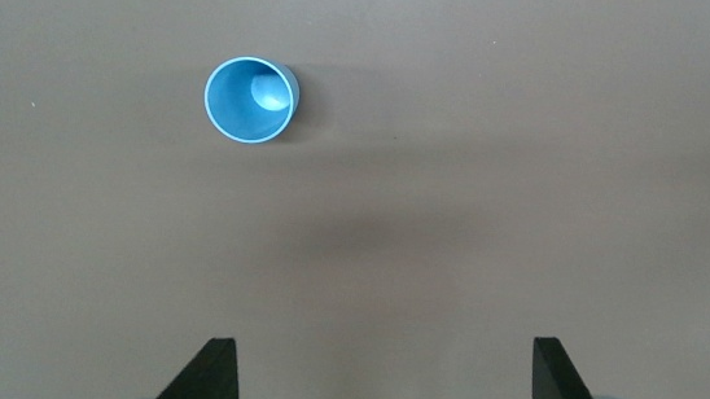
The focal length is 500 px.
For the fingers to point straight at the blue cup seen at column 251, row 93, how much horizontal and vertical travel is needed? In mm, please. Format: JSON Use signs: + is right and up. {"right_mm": -172, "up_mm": 99}
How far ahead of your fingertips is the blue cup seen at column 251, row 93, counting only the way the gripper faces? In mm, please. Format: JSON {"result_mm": 392}
